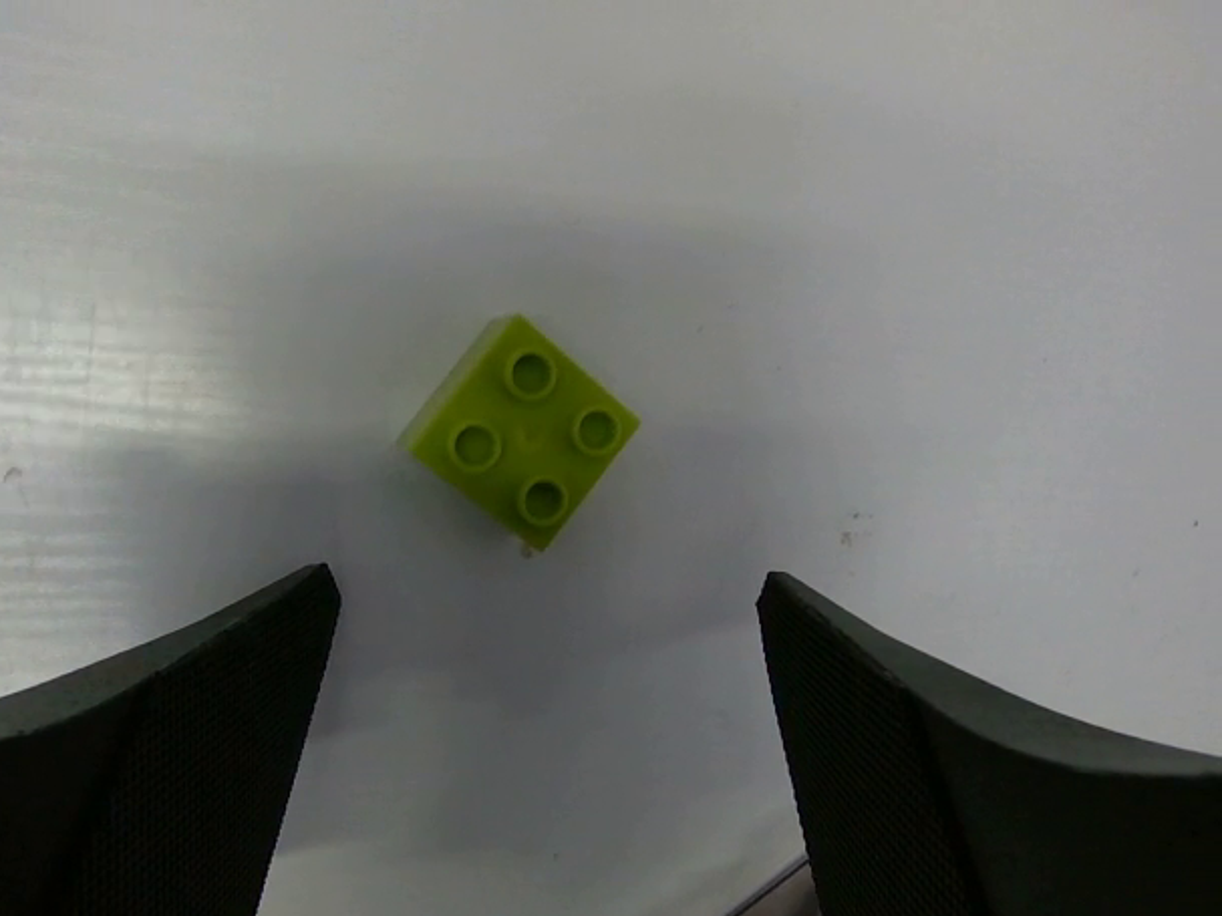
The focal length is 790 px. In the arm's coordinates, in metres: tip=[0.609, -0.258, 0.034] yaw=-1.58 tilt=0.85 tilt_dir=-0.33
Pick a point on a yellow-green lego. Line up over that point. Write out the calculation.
Yellow-green lego: at (522, 431)
Spot straight below the gripper: (524, 568)
Offset right in the picture ≈ -0.005 m
Offset up in the picture ≈ 0.029 m
Picture right, in the arm's axes = (cos(yaw), sin(yaw)) = (cos(-1.58), sin(-1.58)) = (-0.009, -1.000)
Picture up, in the arm's axes = (-sin(yaw), cos(yaw)) = (1.000, -0.009)
Move = offset right · picture right + offset up · picture up = -0.005 · (-0.009, -1.000) + 0.029 · (1.000, -0.009) = (0.029, 0.005) m
Goal = tip + move = (0.609, -0.258) + (0.029, 0.005) = (0.638, -0.253) m
Length of the move = √(0.029² + 0.005²) = 0.029 m
Lined up before moving (within 0.02 m)? 0.029 ≥ 0.02, so no
